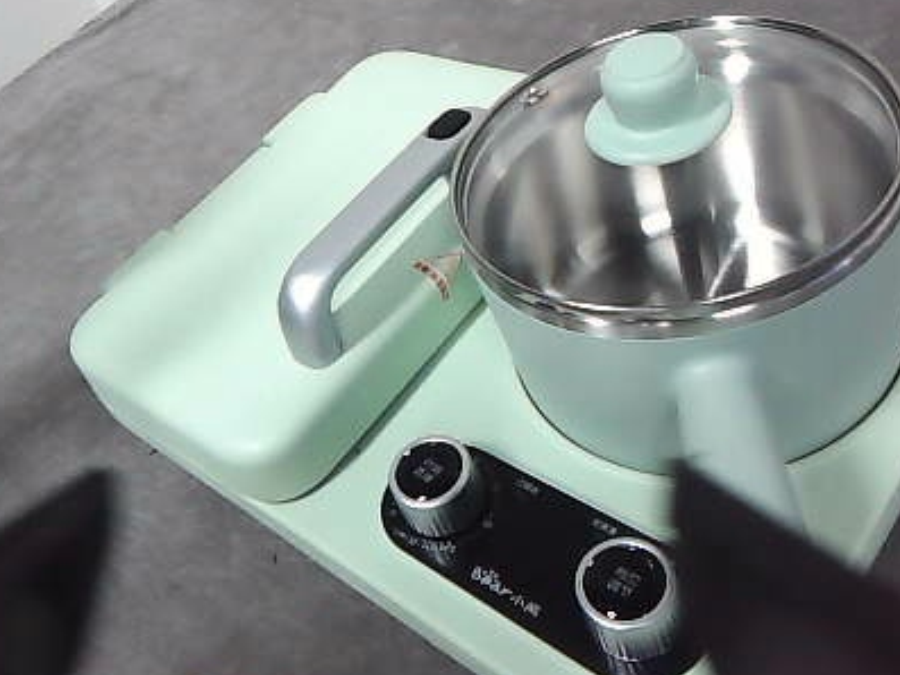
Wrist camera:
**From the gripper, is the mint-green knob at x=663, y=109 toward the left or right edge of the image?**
right

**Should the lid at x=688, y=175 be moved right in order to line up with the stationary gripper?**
nope

